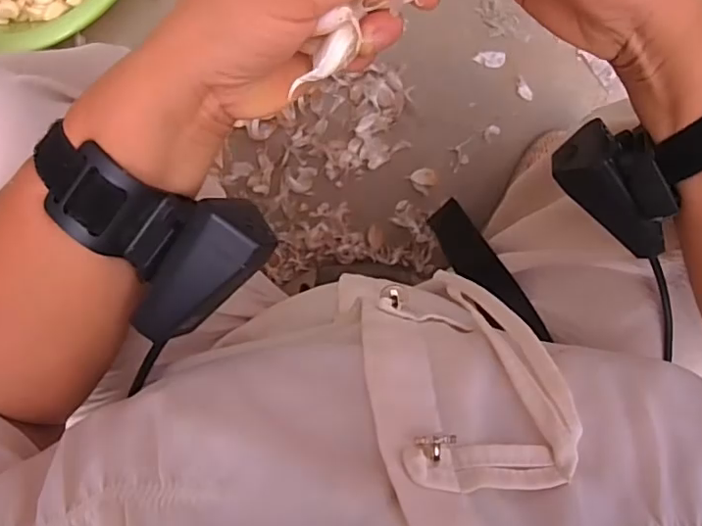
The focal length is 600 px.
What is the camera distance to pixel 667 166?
9.56 inches

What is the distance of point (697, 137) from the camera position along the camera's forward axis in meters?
0.225

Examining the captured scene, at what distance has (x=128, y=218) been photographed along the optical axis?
224 mm

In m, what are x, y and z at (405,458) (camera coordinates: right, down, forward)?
(0.017, 0.058, 0.170)

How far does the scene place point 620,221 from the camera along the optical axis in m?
0.265

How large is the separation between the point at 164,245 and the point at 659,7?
0.220 metres

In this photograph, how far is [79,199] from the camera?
215mm

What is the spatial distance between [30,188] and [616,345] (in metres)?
0.325

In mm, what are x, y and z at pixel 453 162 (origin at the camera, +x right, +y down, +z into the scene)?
(114, -109, 650)

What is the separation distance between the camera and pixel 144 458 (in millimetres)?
173

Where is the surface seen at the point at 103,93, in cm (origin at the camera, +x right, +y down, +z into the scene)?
(-9.5, -6.4, 21.1)

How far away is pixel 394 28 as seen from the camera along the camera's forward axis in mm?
231

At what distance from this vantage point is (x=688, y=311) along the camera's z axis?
0.313 m

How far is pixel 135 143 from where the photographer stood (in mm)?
215

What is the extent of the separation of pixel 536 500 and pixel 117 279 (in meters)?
0.179
